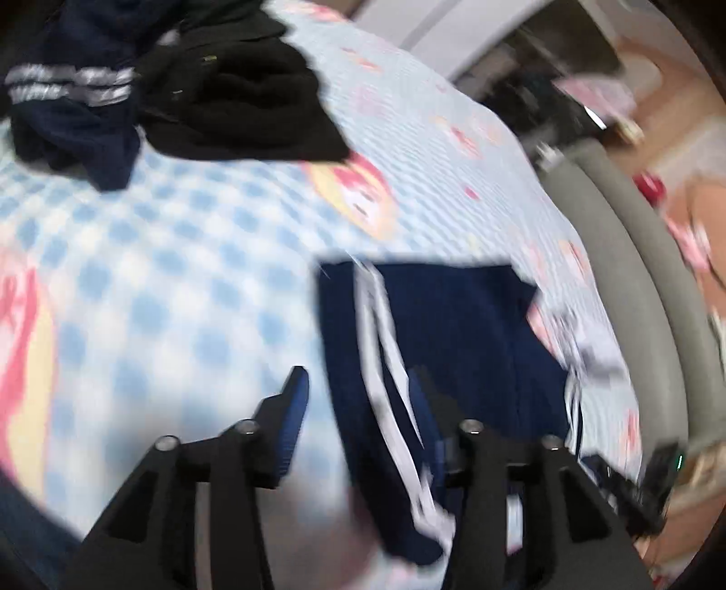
- What is the depth value of the checked bedsheet seen at <182, 254> in m? Round it.
- ~0.15 m
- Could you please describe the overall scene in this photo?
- Several dark garments are spread out on a patterned sheet, seen from a camera mounted near a pair of black gripper fingers. The edge of a padded grey surface and some blurry clutter appear on the right side.
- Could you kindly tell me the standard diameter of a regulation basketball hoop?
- 18 inches (about 46 cm)
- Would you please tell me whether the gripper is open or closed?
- The gripper is open.
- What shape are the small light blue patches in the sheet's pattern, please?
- They are roughly square.
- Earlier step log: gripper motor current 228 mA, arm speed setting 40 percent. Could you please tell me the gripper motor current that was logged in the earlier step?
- 228 mA
